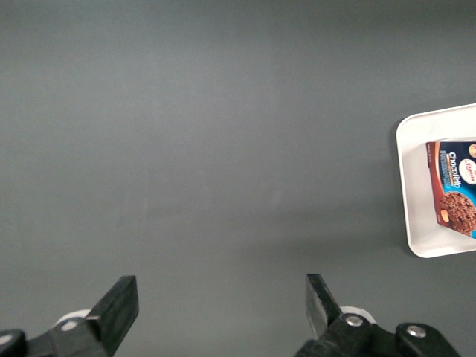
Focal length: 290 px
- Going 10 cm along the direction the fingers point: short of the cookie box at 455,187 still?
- Yes.
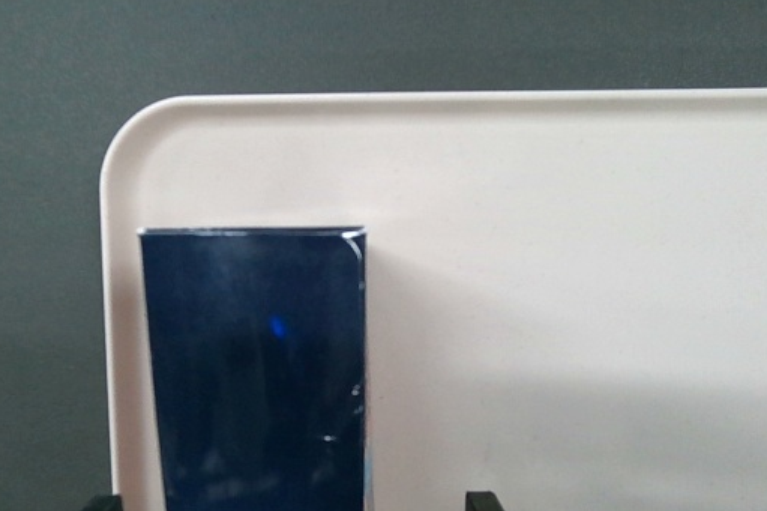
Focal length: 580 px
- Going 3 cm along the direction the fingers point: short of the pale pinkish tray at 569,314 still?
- Yes.
